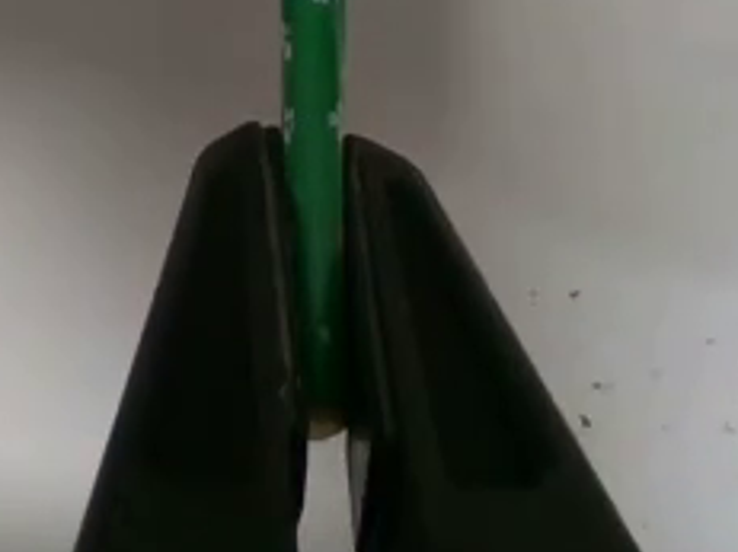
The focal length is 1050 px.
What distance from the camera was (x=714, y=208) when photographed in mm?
205

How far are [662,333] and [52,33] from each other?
0.127 m

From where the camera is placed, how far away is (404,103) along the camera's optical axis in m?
0.191

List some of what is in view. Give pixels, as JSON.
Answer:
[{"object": "chopsticks", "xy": [311, 7]}]

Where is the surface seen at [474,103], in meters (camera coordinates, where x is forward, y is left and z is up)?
(0.194, -0.019, 0.032)

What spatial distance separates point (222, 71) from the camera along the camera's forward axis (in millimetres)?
185

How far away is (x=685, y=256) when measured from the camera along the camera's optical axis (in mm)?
206

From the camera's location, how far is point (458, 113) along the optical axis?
194 mm

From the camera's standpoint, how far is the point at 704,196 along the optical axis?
0.204 m

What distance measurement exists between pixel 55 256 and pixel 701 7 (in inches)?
5.02

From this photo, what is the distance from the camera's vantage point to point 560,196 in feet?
0.658

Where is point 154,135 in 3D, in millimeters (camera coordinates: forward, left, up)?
(186, 39, 26)

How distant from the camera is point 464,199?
0.649 feet
